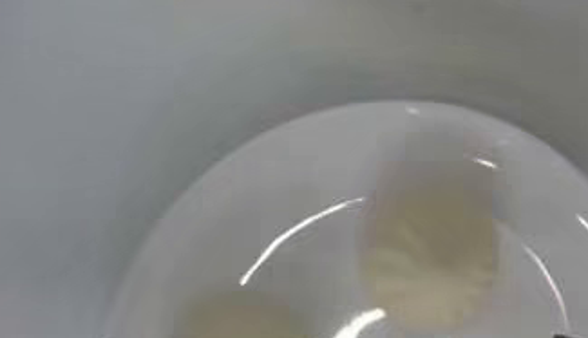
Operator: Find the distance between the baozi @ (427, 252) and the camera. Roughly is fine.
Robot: 13 inches
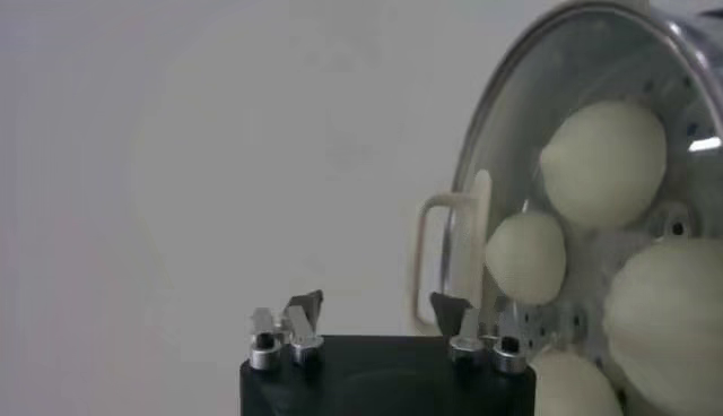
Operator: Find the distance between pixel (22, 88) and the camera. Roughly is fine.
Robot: 23 inches
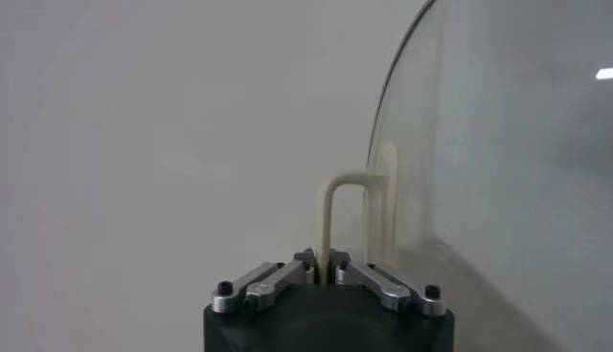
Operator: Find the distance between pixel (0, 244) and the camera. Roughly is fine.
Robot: 20 inches
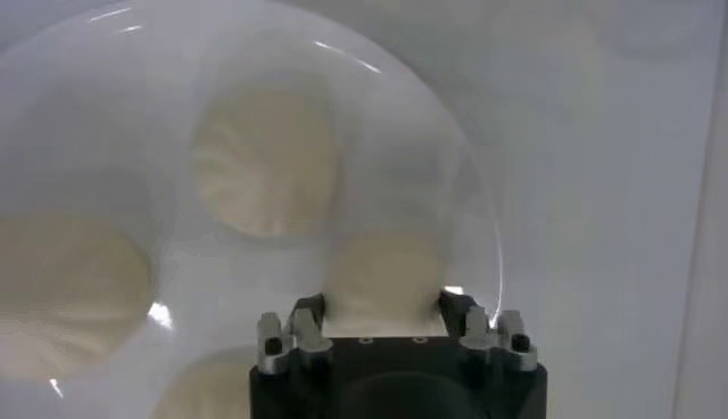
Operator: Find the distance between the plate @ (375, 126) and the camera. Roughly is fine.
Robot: 9 inches
